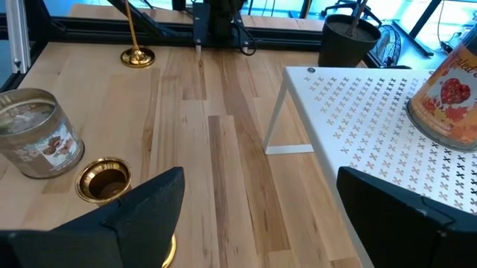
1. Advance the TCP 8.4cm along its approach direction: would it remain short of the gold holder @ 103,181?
No
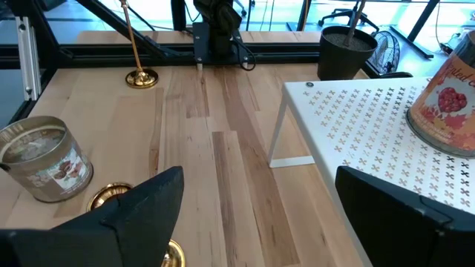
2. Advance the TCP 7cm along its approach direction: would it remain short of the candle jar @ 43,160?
Yes
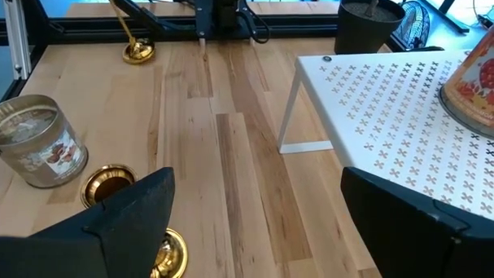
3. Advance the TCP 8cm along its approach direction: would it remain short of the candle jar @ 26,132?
Yes
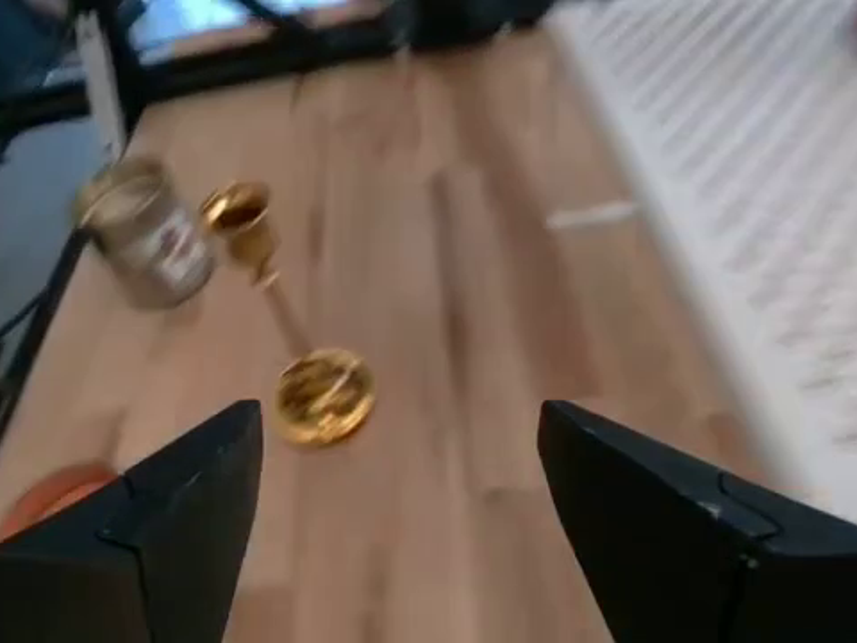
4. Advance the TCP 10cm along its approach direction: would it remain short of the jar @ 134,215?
Yes
